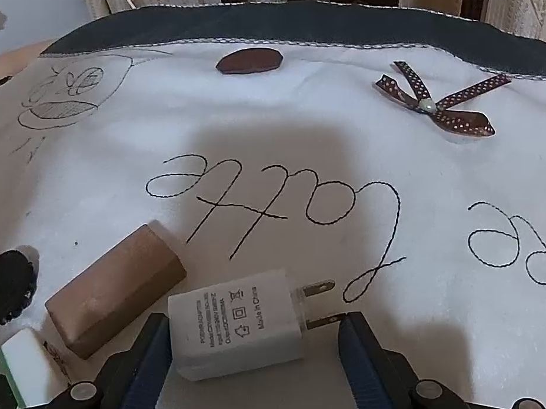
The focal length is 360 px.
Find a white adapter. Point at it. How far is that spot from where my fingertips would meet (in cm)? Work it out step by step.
Where the fingertips would meet: at (262, 325), depth: about 12.9 cm
White adapter: at (235, 327), depth: about 11.0 cm
Ahead = object depth - fingertip depth = 11.0 - 12.9 = -1.9 cm
Right of the fingertips: about -0.9 cm
Down from the fingertips: about -0.5 cm
Total distance = sqrt(ahead^2 + right^2 + down^2) = sqrt((-1.9)^2 + (-0.9)^2 + (-0.5)^2) = 2.2 cm
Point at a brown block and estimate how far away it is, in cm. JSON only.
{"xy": [116, 289], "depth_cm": 13.4}
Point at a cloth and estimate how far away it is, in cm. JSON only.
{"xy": [520, 370], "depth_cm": 9.8}
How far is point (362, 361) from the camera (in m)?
0.092
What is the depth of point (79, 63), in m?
0.316
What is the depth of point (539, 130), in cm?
16.3
